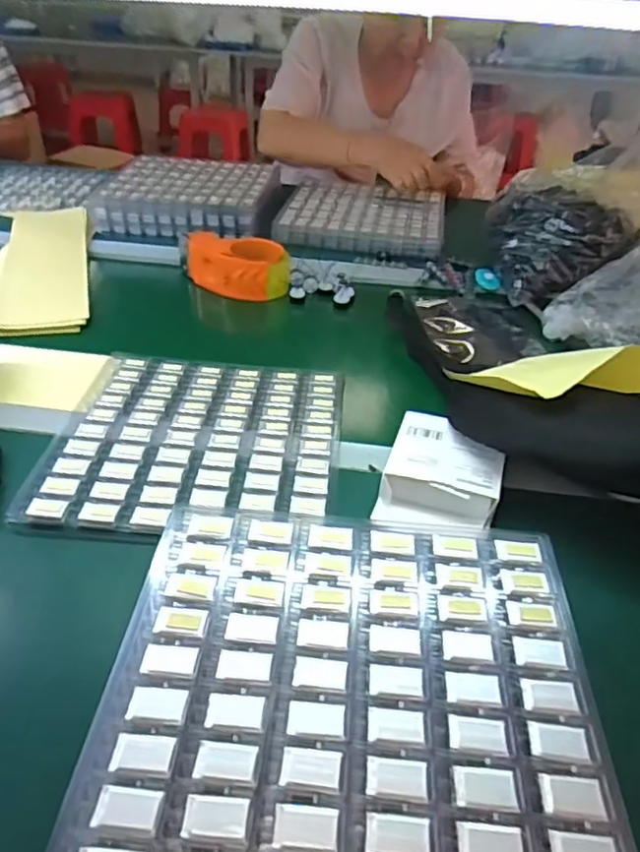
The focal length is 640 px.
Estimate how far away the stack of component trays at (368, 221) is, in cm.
112.5
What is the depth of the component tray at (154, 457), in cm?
62.7
